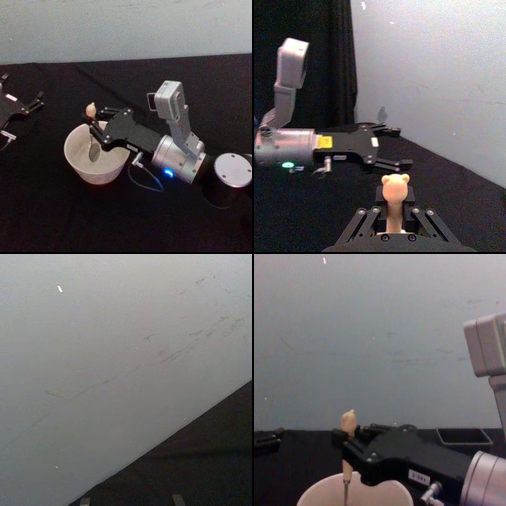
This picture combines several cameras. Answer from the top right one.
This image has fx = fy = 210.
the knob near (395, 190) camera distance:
5.4 inches.
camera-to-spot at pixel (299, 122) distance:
36.1 inches.
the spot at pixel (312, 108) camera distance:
36.5 inches.
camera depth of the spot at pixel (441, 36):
20.6 inches.
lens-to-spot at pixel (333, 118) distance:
38.5 inches.
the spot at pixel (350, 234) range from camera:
4.3 inches.
